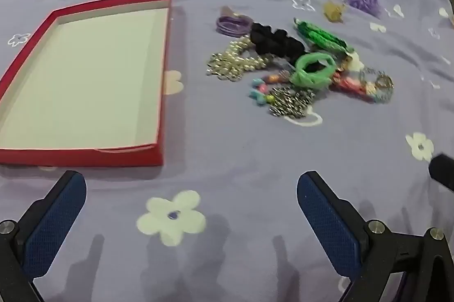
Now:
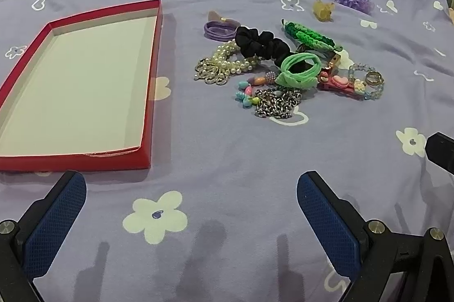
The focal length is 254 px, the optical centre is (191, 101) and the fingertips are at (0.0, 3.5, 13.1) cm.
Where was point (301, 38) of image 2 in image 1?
[314, 38]
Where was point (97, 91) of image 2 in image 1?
[106, 83]
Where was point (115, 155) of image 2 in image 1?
[128, 151]
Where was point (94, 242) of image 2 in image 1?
[107, 243]
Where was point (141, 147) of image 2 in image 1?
[156, 144]
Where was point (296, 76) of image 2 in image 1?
[311, 76]
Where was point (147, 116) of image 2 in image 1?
[162, 111]
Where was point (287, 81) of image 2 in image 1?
[301, 81]
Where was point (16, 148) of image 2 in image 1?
[19, 141]
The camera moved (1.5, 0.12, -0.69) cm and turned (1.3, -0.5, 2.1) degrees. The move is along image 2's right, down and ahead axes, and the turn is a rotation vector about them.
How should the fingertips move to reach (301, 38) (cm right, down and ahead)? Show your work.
In image 1: (314, 38)
Lens distortion: too large to triangulate
Estimated depth ≈ 30.3 cm
Right of the camera ≈ 14.4 cm
Down from the camera ≈ -8.4 cm
From the fingertips = (right, down, depth) - fingertips = (14.4, -8.4, 30.3) - (0.0, 3.5, 13.1) = (14.4, -11.9, 17.2) cm
Is that point where the fingertips would close? no
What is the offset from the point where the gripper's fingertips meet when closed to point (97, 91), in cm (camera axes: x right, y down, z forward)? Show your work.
In image 1: (106, 83)
Lens distortion: too large to triangulate
Estimated depth ≈ 28.0 cm
Right of the camera ≈ -10.9 cm
Down from the camera ≈ -1.3 cm
From the fingertips = (right, down, depth) - fingertips = (-10.9, -1.3, 28.0) - (0.0, 3.5, 13.1) = (-10.9, -4.8, 14.9) cm
Is that point where the fingertips would close? no
